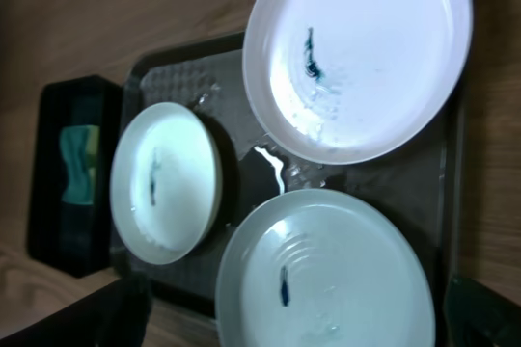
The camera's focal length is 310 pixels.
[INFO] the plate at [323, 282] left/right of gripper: right
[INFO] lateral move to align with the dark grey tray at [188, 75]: 13.3 cm left
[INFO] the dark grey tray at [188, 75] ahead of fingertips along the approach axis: 31.4 cm
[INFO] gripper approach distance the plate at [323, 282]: 12.8 cm
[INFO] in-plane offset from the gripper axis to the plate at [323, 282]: 2.0 cm right, 12.1 cm down
